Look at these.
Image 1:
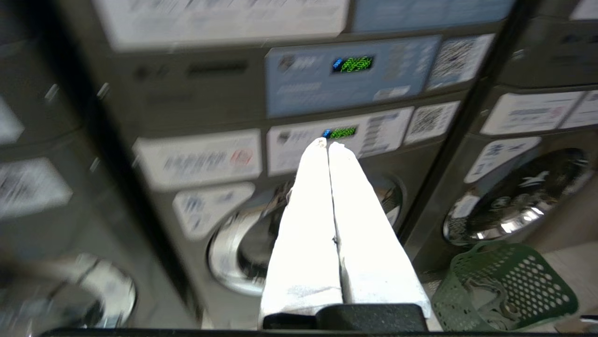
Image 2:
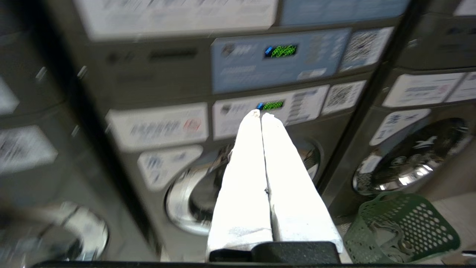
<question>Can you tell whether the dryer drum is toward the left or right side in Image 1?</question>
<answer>right</answer>
